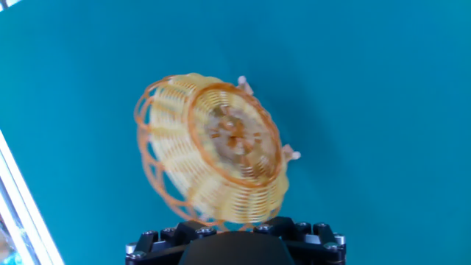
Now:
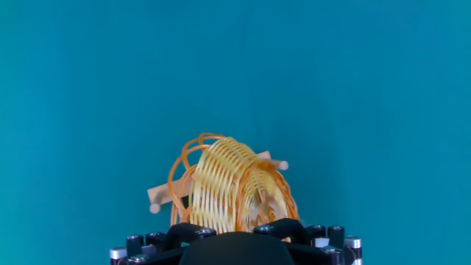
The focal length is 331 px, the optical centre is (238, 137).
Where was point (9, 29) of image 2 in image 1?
[23, 51]
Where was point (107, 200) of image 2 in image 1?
[128, 158]
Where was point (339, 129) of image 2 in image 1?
[305, 45]
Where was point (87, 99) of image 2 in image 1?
[91, 84]
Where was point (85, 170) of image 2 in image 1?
[105, 139]
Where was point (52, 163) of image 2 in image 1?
[81, 140]
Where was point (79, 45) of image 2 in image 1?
[74, 46]
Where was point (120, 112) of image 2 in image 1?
[117, 87]
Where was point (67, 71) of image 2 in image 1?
[71, 68]
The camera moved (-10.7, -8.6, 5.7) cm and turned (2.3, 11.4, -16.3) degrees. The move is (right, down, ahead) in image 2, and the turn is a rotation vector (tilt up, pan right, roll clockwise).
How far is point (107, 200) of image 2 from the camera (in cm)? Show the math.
Same point in image 1: (128, 158)
Lens distortion: small
With the camera's turn undone = (128, 158) rotated by (-2.3, -11.4, 16.3) degrees = (46, 129)
Shift in y = 129 − 200 = -71 px
Pixels from centre = 129 − 137 = -8 px
Depth = (focal length × move down − pixels from centre × move ahead) ÷ shift = (331 × (-8.6) − (-8) × 5.7) ÷ (-71) = (-2846.6 − (-45.6)) ÷ (-71) = -2801 ÷ (-71) = 39.5 cm
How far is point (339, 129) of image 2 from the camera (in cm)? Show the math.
Same point in image 1: (305, 45)
Lens distortion: small
With the camera's turn undone = (305, 45) rotated by (-2.3, -11.4, 16.3) degrees = (259, 74)
Shift in x = 259 − 339 = -80 px
Pixels from centre = 259 − 238 = 21 px
Depth = (focal length × move right − pixels from centre × move ahead) ÷ shift = (331 × (-10.7) − 21 × 5.7) ÷ (-80) = (-3541.7 − 119.7) ÷ (-80) = -3661.4 ÷ (-80) = 45.8 cm
